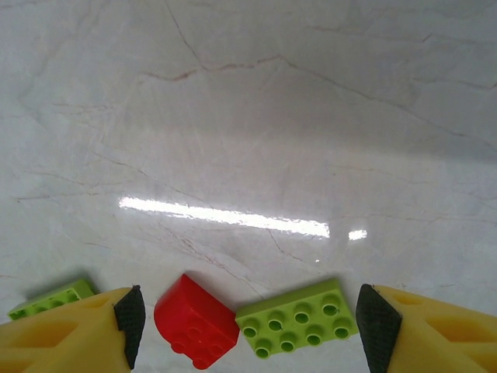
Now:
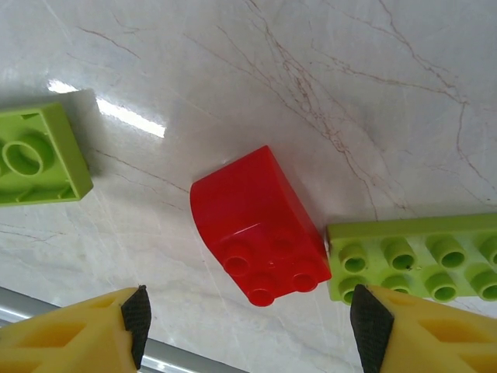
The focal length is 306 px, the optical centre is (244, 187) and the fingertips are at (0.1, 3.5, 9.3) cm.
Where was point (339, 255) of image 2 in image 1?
[241, 328]
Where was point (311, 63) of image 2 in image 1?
[184, 232]
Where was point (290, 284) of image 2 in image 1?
[212, 354]
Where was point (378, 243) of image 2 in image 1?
[266, 314]
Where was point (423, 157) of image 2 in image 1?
[266, 260]
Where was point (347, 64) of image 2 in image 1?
[201, 228]
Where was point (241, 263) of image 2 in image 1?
[180, 345]
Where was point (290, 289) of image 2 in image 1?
[212, 356]
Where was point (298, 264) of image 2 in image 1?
[212, 341]
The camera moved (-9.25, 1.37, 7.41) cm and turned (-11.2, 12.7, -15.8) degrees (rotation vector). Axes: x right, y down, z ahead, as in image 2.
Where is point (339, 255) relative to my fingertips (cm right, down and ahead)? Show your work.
In image 1: (241, 328)
Lens distortion: small
Without the rotation = (241, 328) rotated by (11.2, -12.7, 15.8) degrees = (145, 250)
Disparity in x = 145 - 339 = -194 px
Pixels from centre = 145 - 244 = -99 px
Depth = (focal length × move right - pixels from centre × move ahead) / disparity = (306 × (-9.25) - (-99) × 7.41) / (-194) = (-2830.5 - (-733.59)) / (-194) = -2096.91 / (-194) = 10.8 cm
Right of the camera = (x - centre x) × depth / focal length = (339 - 244) × 10.8 / 306 = 3.4 cm
Down from the camera = (y - centre y) × depth / focal length = (255 - 187) × 10.8 / 306 = 2.4 cm
From the fingertips = (right, down, depth) - fingertips = (3.4, 2.4, 10.8) - (0.1, 3.5, 9.3) = (3.3, -1.1, 1.5) cm
If I closed now, would that point be between the fingertips? no
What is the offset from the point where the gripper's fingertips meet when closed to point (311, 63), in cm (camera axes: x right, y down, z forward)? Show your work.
In image 1: (184, 232)
Lens distortion: small
Without the rotation = (184, 232) rotated by (11.2, -12.7, 15.8) degrees = (108, 144)
Disparity in x = 108 - 311 = -203 px
Pixels from centre = 108 - 244 = -136 px
Depth = (focal length × move right - pixels from centre × move ahead) / disparity = (306 × (-9.25) - (-136) × 7.41) / (-203) = (-2830.5 - (-1007.76)) / (-203) = -1822.74 / (-203) = 9.0 cm
Right of the camera = (x - centre x) × depth / focal length = (311 - 244) × 9.0 / 306 = 2.0 cm
Down from the camera = (y - centre y) × depth / focal length = (63 - 187) × 9.0 / 306 = -3.6 cm
From the fingertips = (right, down, depth) - fingertips = (2.0, -3.6, 9.0) - (0.1, 3.5, 9.3) = (1.9, -7.1, -0.3) cm
If I closed now, would that point be between the fingertips? no
